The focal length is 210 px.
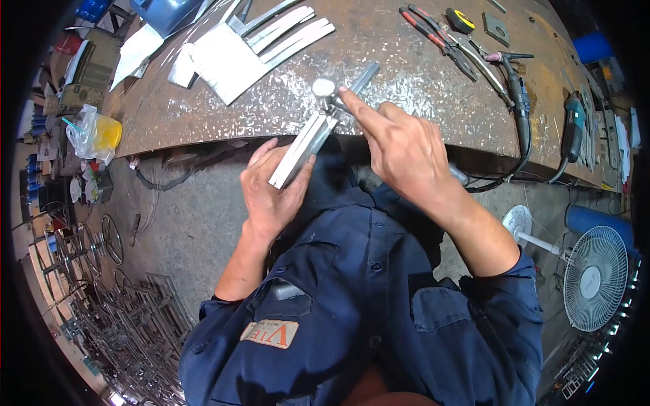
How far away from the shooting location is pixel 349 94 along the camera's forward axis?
212mm

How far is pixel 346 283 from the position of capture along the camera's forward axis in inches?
9.87

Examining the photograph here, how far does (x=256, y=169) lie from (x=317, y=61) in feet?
0.73

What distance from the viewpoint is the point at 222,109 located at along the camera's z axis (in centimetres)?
31.9

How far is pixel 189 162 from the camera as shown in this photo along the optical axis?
3.336ft

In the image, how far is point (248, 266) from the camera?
295 mm

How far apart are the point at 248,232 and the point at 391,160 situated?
0.712 ft

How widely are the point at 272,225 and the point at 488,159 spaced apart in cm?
119.6

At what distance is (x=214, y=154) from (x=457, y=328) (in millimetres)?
1204

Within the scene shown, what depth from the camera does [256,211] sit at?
25.7cm

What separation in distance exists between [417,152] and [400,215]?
1.040ft

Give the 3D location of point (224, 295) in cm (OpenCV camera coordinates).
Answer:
(-19.1, 16.8, 31.5)

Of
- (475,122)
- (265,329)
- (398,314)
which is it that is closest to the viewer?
(398,314)

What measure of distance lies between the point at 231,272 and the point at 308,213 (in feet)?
0.83

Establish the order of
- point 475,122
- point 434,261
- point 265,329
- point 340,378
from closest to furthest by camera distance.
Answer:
point 340,378, point 265,329, point 475,122, point 434,261

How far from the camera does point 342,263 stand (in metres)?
0.29

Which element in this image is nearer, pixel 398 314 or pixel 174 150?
pixel 398 314

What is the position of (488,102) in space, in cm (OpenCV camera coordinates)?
(30.7, -19.4, 28.0)

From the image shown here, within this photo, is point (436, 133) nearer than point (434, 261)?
Yes

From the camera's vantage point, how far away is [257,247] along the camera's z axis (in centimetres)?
28.0

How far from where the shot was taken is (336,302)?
0.22 m

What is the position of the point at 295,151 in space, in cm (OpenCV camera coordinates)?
(-4.2, -6.1, 24.2)

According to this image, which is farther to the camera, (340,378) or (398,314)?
(398,314)
